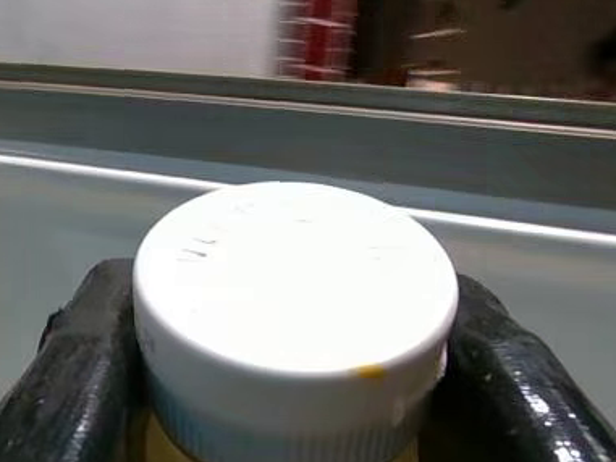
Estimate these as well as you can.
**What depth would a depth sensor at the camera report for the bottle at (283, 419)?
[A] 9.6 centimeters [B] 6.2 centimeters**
B

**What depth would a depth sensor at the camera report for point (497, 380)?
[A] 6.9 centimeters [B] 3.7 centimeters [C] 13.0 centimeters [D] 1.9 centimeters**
A

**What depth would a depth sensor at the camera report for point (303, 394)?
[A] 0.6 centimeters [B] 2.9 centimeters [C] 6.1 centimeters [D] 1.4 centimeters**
C

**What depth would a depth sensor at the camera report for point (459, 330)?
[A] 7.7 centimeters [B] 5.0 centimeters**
A

